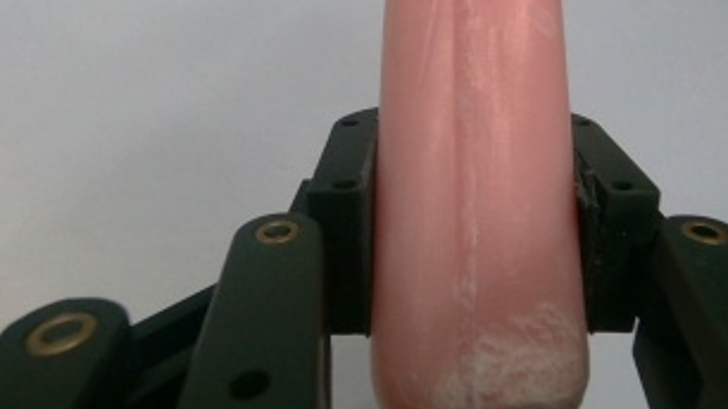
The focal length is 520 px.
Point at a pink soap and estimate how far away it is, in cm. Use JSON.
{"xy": [479, 315], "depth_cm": 7.5}
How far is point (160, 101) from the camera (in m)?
0.20
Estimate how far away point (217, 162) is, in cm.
19.1
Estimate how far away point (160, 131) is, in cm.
19.1
